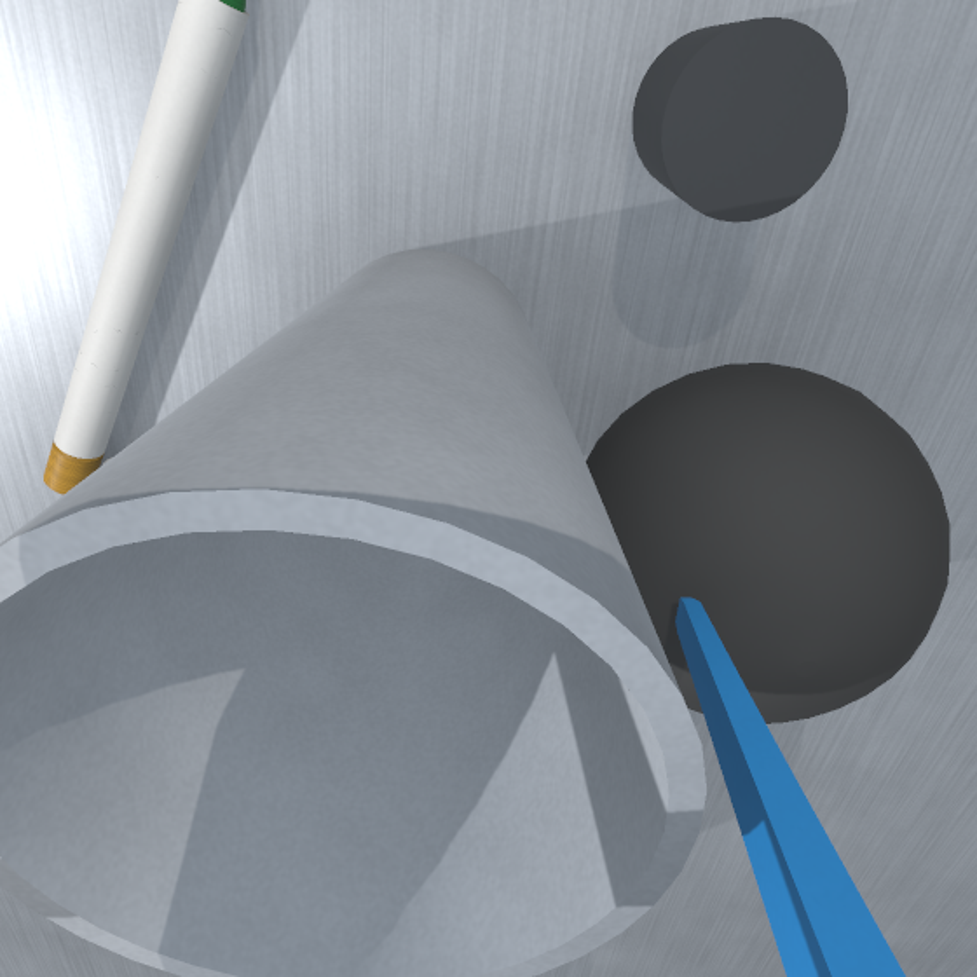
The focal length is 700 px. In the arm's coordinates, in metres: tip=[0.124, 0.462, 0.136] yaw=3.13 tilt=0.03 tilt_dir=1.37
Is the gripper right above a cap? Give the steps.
Cap: at (742, 116)
Going straight down, the gripper lands at: (444, 428)
Offset right in the image: about 0.046 m
Offset up in the image: about 0.064 m
Image right, in the arm's axes = (cos(yaw), sin(yaw)) = (cos(3.13), sin(3.13)) = (-1.000, 0.012)
Image up, in the arm's axes = (-sin(yaw), cos(yaw)) = (-0.012, -1.000)
Move = offset right * image right + offset up * image up = 0.046 * (-1.000, 0.012) + 0.064 * (-0.012, -1.000) = (-0.047, -0.063) m
New position = tip + move = (0.124, 0.462) + (-0.047, -0.063) = (0.077, 0.399) m
Distance to move = sqrt((-0.047)^2 + (-0.063)^2) = 0.079 m
Lined up (within 0.02 m)? 0.079 >= 0.02, so no
